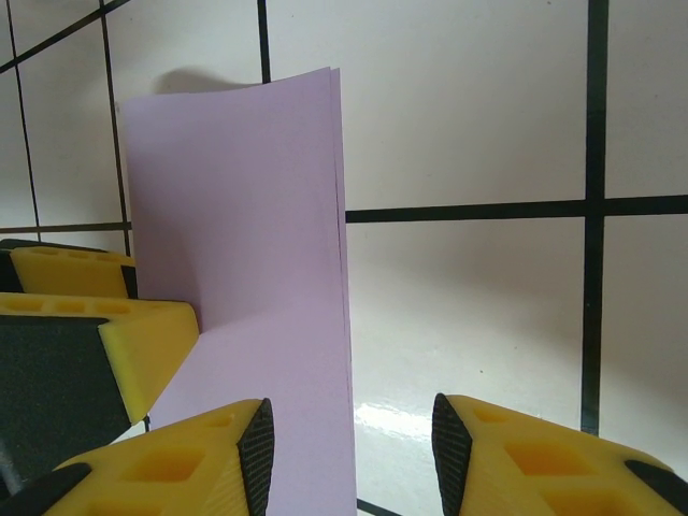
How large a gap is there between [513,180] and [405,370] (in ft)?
0.209

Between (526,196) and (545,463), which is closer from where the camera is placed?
(545,463)

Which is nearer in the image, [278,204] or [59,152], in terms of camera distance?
[278,204]

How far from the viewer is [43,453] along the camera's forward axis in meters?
0.118

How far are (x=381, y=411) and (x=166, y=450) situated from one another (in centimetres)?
8.1

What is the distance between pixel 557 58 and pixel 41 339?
0.486ft

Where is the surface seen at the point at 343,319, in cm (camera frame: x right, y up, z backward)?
(0.0, -1.9, -14.2)

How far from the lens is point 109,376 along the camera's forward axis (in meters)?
0.123

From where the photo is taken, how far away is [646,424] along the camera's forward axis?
0.320 feet

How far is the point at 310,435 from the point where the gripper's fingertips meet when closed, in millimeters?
72

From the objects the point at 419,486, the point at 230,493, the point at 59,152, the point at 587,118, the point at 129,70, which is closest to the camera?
the point at 230,493

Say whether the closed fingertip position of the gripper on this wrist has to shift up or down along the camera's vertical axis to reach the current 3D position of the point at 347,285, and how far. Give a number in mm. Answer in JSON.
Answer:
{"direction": "up", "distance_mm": 27}

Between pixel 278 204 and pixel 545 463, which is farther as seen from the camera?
pixel 278 204

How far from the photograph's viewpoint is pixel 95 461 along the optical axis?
65mm

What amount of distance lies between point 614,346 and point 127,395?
13.4cm

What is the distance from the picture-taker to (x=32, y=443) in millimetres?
116

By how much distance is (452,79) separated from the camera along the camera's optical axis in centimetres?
11.2

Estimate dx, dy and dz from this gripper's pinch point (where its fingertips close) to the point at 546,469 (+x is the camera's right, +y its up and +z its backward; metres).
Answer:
(0.033, -0.001, 0.021)

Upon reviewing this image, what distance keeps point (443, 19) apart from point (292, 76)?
0.172 ft

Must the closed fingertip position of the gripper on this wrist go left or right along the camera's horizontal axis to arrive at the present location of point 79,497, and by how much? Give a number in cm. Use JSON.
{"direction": "left", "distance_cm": 3.8}

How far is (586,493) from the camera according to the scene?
0.187 feet

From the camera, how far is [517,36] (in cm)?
10.2

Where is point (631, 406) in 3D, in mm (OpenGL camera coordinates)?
(68, -34, -99)

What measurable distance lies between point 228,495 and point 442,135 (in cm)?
9.8

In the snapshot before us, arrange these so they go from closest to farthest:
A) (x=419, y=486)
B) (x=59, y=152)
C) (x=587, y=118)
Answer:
(x=587, y=118) < (x=419, y=486) < (x=59, y=152)

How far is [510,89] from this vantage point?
10.5cm

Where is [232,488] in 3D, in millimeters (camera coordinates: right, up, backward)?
(-18, -36, -67)
